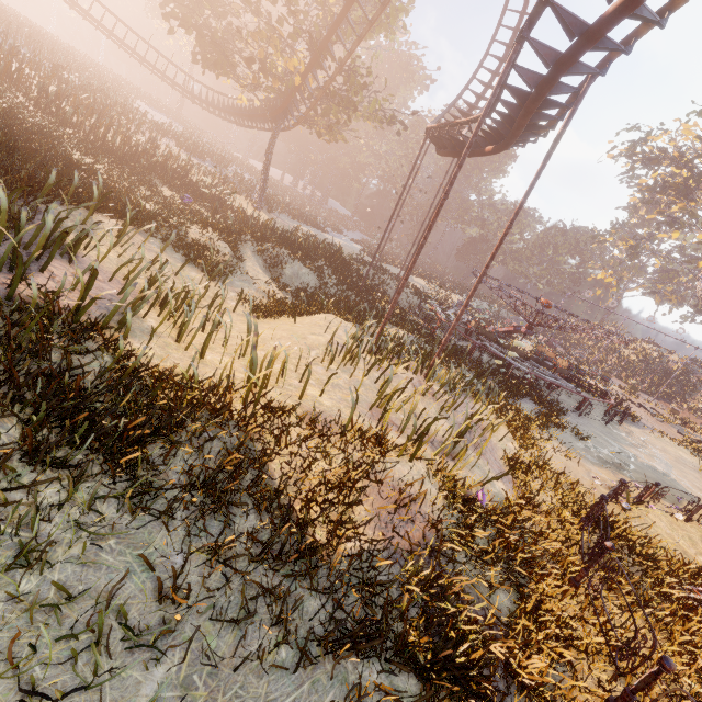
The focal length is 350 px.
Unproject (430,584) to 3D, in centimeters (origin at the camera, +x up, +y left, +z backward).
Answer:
(-294, -100, -443)

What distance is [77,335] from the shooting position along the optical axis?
505 centimetres

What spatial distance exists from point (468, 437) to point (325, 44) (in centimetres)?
2272

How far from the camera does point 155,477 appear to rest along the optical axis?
415cm

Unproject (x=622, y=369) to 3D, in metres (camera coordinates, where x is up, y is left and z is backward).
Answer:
(-2.07, -31.11, -40.22)

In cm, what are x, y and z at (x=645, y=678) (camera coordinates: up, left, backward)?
(-414, -373, -444)

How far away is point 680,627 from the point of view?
6582 mm

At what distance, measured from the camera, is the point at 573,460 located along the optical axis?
1176 cm

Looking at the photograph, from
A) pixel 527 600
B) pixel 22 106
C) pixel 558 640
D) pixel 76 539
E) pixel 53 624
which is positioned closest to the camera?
pixel 53 624

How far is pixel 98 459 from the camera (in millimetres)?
3611

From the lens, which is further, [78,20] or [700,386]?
[78,20]

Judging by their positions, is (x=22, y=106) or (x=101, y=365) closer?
(x=101, y=365)

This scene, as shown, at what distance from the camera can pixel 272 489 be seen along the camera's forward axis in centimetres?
484

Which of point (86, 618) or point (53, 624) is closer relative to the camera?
point (53, 624)

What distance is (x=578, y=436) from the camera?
46.1 feet

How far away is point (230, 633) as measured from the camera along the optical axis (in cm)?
329

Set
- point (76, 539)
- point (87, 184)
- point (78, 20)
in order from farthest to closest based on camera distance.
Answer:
point (78, 20), point (87, 184), point (76, 539)

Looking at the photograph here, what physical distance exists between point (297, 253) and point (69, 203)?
1073cm

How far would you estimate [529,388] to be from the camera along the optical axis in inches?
687

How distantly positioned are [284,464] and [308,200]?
72.9 metres

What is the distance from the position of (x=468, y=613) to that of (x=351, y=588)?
1.84m

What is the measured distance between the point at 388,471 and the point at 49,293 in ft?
20.1

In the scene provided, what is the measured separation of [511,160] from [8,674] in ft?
272
